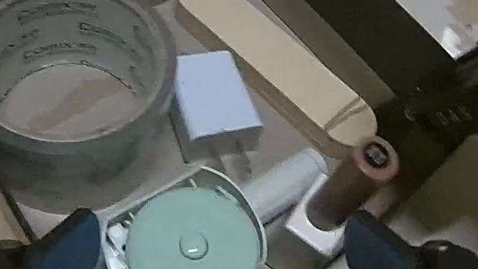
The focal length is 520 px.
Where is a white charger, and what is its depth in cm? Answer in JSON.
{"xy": [217, 105], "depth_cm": 23.9}
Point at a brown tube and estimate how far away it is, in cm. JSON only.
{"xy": [357, 175], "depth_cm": 16.3}
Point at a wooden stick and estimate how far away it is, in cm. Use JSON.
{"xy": [258, 47], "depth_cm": 27.8}
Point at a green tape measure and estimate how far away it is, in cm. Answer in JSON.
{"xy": [194, 248], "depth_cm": 18.1}
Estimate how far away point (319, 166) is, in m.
0.23
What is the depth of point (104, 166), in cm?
19.3
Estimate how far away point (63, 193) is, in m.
0.20
